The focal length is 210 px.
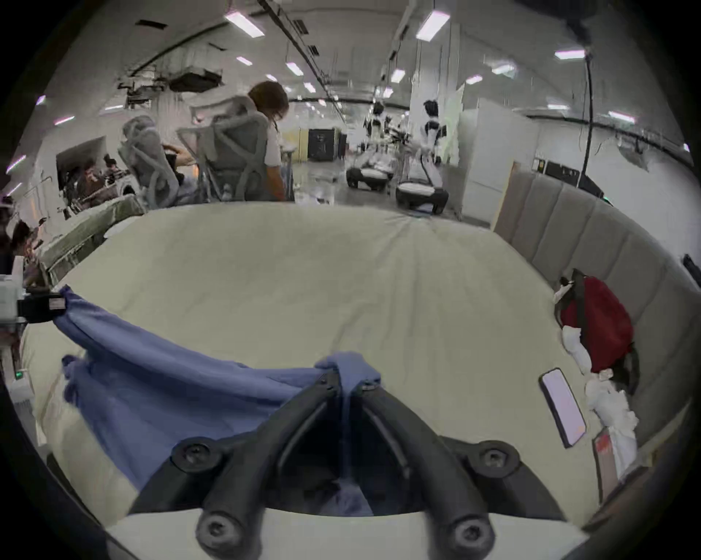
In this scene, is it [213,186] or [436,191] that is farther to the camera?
[436,191]

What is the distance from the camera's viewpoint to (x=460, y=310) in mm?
390

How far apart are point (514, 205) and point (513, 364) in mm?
755

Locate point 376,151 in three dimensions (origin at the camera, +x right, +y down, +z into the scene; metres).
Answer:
(0.441, -2.164, 3.053)

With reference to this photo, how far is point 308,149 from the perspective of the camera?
6.058 metres

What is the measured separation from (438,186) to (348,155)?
4998mm

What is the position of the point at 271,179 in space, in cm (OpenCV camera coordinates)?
(-44.0, -55.7, 100.9)

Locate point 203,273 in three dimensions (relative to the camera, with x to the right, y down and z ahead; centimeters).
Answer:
(-34.5, -1.6, 40.7)

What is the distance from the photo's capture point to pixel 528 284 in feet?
1.626

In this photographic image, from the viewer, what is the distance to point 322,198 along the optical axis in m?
2.662

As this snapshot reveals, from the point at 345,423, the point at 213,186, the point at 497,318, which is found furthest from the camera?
the point at 213,186

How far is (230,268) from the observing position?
1.430ft

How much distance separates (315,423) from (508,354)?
1.285 ft

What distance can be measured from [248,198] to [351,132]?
6878 millimetres

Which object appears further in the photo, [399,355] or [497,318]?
[497,318]

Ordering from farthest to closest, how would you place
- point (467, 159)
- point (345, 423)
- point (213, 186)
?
point (467, 159), point (213, 186), point (345, 423)

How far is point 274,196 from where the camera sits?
1.108 m

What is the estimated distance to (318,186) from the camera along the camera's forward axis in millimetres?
3268

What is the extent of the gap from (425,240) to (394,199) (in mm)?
2562

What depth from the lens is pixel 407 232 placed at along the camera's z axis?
69.3 centimetres

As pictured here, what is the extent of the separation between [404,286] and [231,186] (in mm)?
1059

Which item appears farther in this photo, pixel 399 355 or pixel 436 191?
pixel 436 191

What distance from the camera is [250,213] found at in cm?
73.9
